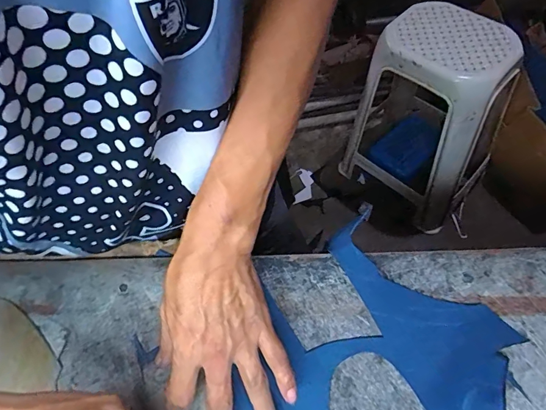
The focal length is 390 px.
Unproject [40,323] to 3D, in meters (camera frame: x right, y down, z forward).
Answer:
(-0.215, 0.107, 0.389)

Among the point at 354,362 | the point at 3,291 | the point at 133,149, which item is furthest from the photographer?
the point at 3,291

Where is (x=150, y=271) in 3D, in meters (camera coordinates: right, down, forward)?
(-0.120, 0.063, 0.400)

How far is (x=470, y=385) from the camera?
1.093ft

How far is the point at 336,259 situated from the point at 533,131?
112.2 cm

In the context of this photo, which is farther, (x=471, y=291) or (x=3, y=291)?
(x=3, y=291)

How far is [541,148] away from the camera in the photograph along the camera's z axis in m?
1.190

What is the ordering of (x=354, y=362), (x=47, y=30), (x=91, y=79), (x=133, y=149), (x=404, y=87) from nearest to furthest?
(x=47, y=30), (x=91, y=79), (x=133, y=149), (x=354, y=362), (x=404, y=87)

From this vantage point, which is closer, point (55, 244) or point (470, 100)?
point (55, 244)

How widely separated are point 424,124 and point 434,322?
1231mm

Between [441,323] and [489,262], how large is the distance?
0.262 feet

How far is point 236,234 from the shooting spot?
306mm

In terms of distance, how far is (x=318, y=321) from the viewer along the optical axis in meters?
0.372

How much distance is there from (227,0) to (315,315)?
0.279 meters

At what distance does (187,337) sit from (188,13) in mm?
224

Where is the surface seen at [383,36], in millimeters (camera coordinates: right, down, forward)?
(306, -468, 1013)

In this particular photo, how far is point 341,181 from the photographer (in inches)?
62.99

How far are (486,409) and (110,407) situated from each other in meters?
0.289

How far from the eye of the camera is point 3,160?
209 millimetres

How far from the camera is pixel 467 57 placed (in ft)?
2.924

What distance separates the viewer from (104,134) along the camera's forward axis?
10.05 inches

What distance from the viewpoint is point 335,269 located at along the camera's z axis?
38.6 cm

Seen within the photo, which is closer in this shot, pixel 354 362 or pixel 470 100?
pixel 354 362
